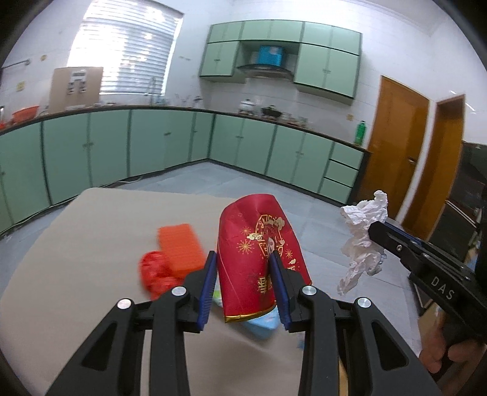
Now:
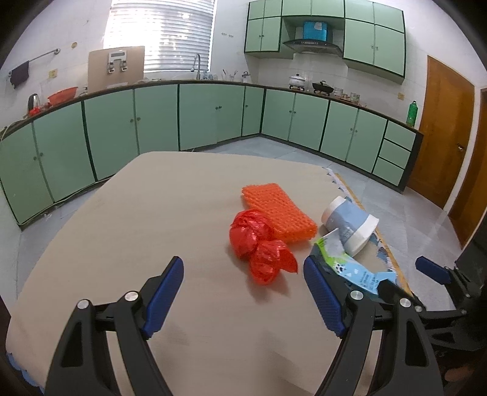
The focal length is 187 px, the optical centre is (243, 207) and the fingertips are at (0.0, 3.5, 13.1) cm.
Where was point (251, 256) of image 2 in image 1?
[151, 288]
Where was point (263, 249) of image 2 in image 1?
[156, 284]
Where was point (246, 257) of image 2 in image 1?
[150, 289]
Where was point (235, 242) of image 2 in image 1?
[141, 277]
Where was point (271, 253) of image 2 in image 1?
[160, 288]
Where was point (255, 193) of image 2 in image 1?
[168, 233]
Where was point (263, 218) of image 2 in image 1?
[161, 259]
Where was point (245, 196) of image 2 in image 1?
[159, 236]
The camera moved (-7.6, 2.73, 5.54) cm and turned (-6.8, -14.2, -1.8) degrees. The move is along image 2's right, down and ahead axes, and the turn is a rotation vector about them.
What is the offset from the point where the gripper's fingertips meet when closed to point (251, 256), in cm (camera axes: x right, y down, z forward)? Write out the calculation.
In image 1: (151, 288)
Lens distortion: too large to triangulate
Depth by eye ≈ 18.9 cm
Right of the camera = (x - centre x) * depth / focal length = (251 - 243) * 18.9 / 187 = 0.8 cm
Down from the camera = (y - centre y) * depth / focal length = (256 - 207) * 18.9 / 187 = 5.0 cm
From the fingertips = (right, down, depth) - fingertips = (0.8, 5.0, 18.9) - (0.0, 3.5, 13.1) = (0.8, 1.5, 5.8) cm
Between the fingers? no
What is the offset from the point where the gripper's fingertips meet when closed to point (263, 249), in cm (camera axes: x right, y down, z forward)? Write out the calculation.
In image 1: (156, 284)
Lens distortion: too large to triangulate
Depth by eye ≈ 17.6 cm
Right of the camera = (x - centre x) * depth / focal length = (263 - 243) * 17.6 / 187 = 1.9 cm
Down from the camera = (y - centre y) * depth / focal length = (249 - 207) * 17.6 / 187 = 4.0 cm
From the fingertips = (right, down, depth) - fingertips = (1.9, 4.0, 17.6) - (0.0, 3.5, 13.1) = (1.9, 0.5, 4.5) cm
Between the fingers? no
